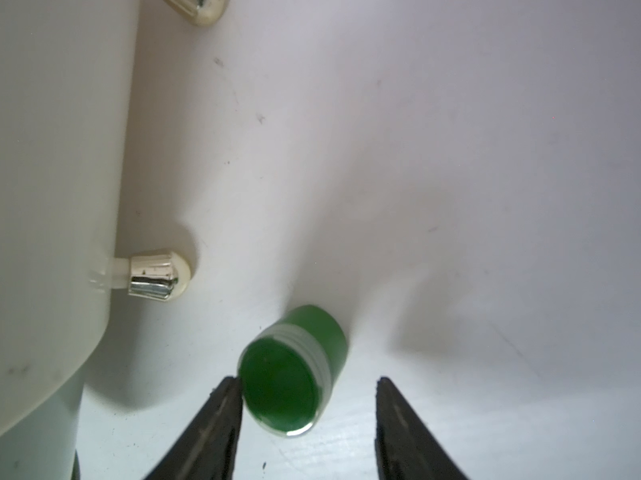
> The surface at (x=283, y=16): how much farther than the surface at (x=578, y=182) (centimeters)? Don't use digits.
two centimetres
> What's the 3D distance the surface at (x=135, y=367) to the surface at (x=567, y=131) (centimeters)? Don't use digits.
twenty-three centimetres
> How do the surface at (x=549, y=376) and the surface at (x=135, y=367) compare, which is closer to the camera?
the surface at (x=549, y=376)
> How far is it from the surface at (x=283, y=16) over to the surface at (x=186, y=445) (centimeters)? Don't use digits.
fourteen centimetres
